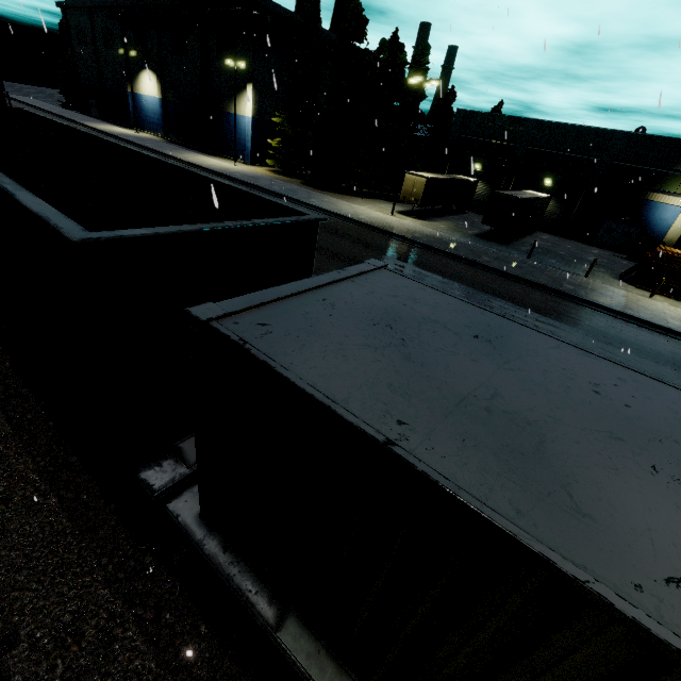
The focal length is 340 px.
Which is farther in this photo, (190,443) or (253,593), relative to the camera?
(190,443)

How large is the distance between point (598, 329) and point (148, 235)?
61.2ft

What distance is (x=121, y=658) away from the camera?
12.7 feet

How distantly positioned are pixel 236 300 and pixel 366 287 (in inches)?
53.9

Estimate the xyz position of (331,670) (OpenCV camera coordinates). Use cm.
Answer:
(-8, 274, 283)

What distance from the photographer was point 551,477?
5.75ft

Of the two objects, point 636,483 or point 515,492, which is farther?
point 636,483

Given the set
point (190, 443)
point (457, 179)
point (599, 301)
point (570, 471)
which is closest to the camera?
point (570, 471)

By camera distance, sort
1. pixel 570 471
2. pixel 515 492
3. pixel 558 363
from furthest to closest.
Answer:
pixel 558 363, pixel 570 471, pixel 515 492

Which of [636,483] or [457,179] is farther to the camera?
[457,179]

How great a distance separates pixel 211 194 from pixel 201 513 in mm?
5077

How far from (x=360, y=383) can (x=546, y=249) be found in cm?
3384

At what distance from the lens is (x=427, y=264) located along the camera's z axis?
65.3ft

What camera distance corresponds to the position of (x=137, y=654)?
3932mm

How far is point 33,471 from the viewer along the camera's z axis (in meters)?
5.52

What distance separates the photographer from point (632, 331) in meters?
16.3

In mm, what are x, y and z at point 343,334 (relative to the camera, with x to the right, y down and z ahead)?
(20, -45, 2619)

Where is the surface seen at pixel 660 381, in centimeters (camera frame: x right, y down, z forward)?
(269, 34, 286)

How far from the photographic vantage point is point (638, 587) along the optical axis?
134 centimetres

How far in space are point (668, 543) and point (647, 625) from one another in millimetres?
504

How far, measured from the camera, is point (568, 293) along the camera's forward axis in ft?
61.9

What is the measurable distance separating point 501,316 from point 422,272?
15.6 m

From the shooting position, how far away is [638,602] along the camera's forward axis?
4.24ft
